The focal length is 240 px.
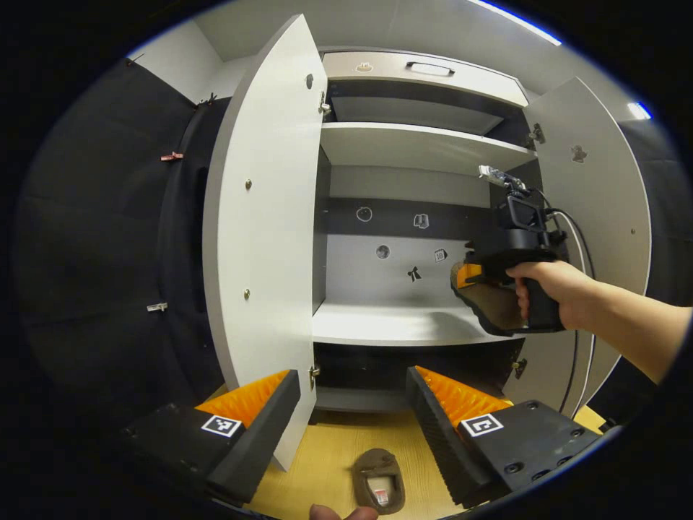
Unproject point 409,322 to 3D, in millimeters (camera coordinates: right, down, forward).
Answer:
(138, 155, 476)

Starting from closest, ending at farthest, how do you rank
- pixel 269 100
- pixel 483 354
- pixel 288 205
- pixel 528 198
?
pixel 269 100
pixel 288 205
pixel 528 198
pixel 483 354

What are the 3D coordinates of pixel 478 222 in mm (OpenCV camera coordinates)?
(408, -133, 626)

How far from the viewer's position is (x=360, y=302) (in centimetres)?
62.4

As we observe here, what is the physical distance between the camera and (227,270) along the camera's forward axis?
148mm

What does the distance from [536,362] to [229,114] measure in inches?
24.16

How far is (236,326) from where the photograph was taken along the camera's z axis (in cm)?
15.7

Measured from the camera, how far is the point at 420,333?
0.42m

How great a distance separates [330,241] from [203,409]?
59.7 centimetres

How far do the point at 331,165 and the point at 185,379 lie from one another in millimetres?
1179

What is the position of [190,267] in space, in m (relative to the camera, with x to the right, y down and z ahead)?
(-0.661, 0.034, 0.815)

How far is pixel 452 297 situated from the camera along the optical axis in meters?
0.65

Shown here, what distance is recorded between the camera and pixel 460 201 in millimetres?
623

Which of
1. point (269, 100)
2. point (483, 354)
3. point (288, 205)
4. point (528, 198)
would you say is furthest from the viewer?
point (483, 354)

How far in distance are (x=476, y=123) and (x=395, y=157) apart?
310mm

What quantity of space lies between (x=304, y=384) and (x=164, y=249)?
833 millimetres

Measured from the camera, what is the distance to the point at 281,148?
21.7cm

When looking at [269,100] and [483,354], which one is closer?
[269,100]

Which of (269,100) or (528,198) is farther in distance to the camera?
(528,198)

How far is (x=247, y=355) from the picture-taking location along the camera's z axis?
0.552 feet

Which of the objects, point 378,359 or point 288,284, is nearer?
point 288,284

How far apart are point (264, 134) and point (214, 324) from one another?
0.19m

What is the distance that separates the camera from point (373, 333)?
1.371 feet
